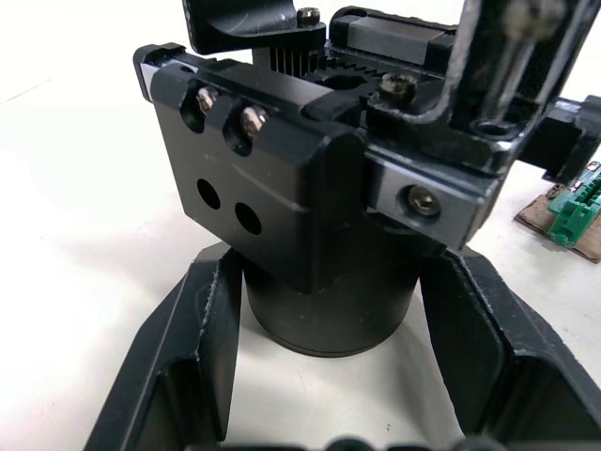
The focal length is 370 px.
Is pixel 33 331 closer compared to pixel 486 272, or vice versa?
pixel 486 272

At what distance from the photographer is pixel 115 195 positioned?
0.468 feet

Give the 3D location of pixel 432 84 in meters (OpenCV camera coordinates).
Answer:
(0.022, -0.023, 0.060)

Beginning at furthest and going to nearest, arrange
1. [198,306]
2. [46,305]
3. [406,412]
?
[46,305], [406,412], [198,306]

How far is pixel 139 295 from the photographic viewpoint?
0.107 metres

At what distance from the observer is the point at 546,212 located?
13.5cm

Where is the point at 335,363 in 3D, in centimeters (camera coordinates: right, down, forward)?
(0.9, 3.5, 9.3)

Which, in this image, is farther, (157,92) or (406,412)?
(406,412)

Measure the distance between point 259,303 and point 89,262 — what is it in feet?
0.219

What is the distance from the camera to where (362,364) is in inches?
3.66

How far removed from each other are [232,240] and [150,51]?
41mm

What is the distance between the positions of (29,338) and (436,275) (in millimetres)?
107

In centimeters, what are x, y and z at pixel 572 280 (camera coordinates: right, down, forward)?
(8.7, 1.8, 11.4)

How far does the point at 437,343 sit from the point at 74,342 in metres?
0.092

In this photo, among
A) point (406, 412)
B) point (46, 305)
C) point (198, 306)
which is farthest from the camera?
point (46, 305)

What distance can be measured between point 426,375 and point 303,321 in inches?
1.44

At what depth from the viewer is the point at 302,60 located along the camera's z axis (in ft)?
0.262

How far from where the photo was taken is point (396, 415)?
8.4 cm

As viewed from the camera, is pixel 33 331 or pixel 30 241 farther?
pixel 30 241

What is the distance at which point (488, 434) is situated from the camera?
6.5 centimetres

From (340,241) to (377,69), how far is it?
0.035m

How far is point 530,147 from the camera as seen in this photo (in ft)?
0.212

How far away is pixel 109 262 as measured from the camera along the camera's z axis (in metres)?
0.117
